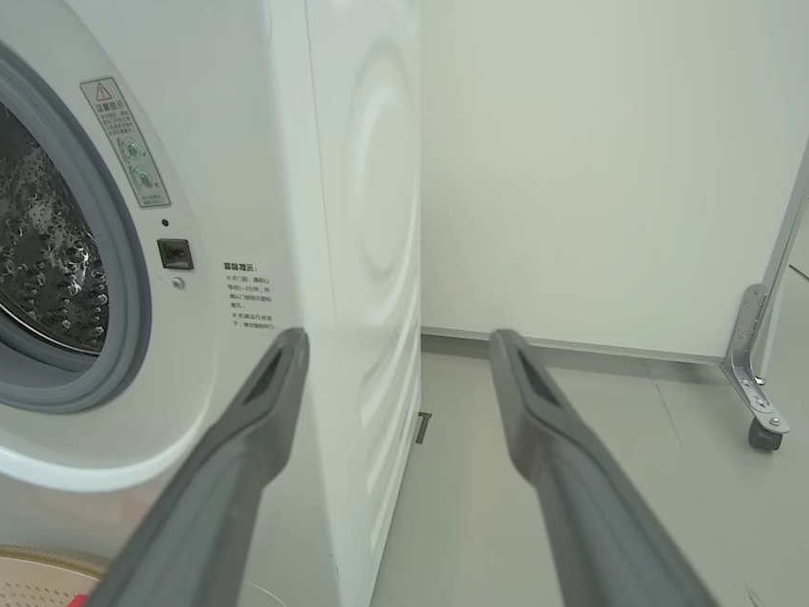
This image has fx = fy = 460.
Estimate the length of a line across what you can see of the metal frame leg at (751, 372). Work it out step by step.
Physical span ≈ 26.2 cm
Edges: (741, 304), (763, 449)
Span in the image = √((763 - 741)² + (449 - 304)²) = 147 px
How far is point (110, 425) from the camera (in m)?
0.429
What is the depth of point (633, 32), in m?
0.692
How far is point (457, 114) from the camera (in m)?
0.806
